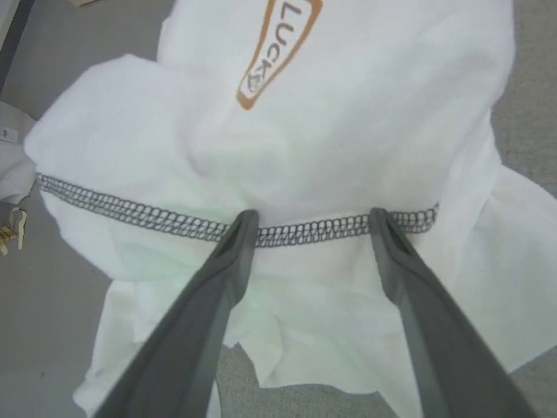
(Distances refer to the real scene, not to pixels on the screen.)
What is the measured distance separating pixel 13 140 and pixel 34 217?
24.7cm

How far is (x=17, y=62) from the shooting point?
1199 mm

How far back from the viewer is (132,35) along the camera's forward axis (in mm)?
892

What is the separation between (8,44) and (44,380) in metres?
1.317

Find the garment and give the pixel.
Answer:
(340, 116)

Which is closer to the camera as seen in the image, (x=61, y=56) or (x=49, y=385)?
(x=49, y=385)

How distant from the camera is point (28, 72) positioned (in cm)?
113.8

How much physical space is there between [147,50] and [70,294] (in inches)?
28.82

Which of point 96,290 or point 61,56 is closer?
point 96,290

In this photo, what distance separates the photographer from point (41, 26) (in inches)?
45.76

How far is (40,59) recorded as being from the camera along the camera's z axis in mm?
1110

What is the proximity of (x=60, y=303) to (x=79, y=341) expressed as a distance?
13.6 cm

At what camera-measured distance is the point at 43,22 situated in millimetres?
1159

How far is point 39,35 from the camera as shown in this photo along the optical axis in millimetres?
1154

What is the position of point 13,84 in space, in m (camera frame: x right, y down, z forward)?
(-1.082, -0.508, 1.177)

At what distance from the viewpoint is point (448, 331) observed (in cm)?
5.9

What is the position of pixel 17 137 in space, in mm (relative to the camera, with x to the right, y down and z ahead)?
(-788, -217, 886)
